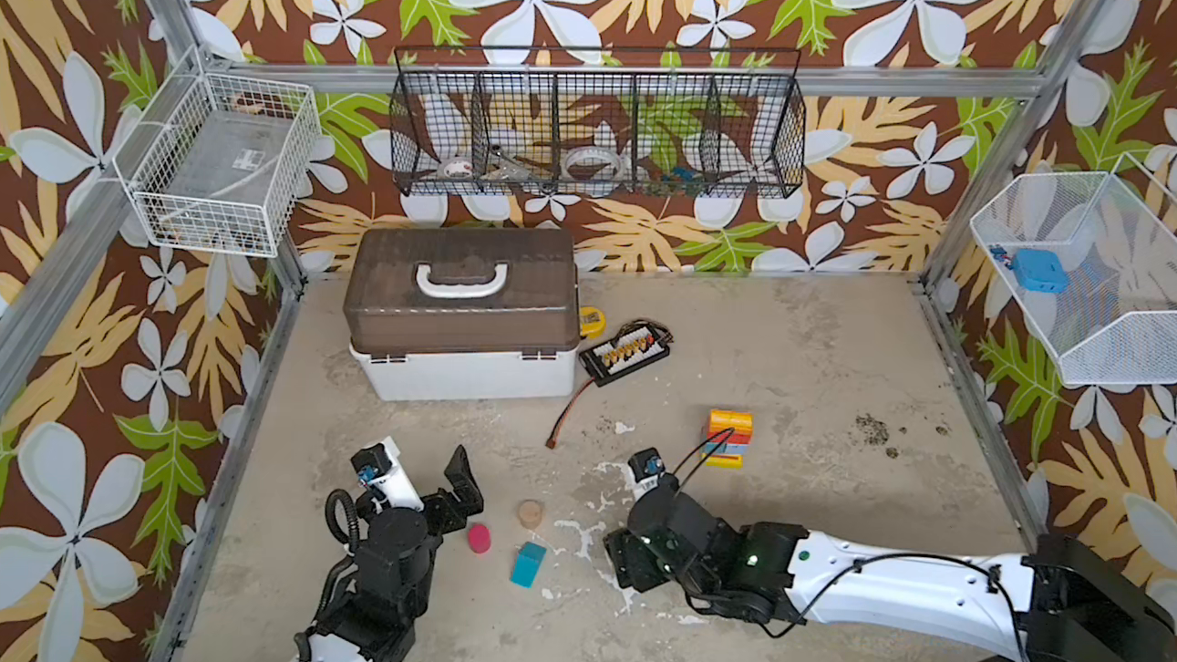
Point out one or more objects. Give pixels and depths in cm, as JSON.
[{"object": "teal triangular block", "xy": [525, 562], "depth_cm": 88.6}, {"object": "black charging board", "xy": [639, 343], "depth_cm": 111.0}, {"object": "white wire basket", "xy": [219, 165], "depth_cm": 86.9}, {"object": "brown lid white toolbox", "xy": [469, 314], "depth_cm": 89.1}, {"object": "red black cable", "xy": [553, 440], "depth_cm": 101.2}, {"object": "blue object in basket", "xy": [1036, 271], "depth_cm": 87.1}]
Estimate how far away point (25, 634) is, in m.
0.65
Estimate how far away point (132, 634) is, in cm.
82.1
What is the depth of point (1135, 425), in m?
0.80
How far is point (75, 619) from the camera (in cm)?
72.7
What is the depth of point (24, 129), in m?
0.65
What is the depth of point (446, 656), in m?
0.82
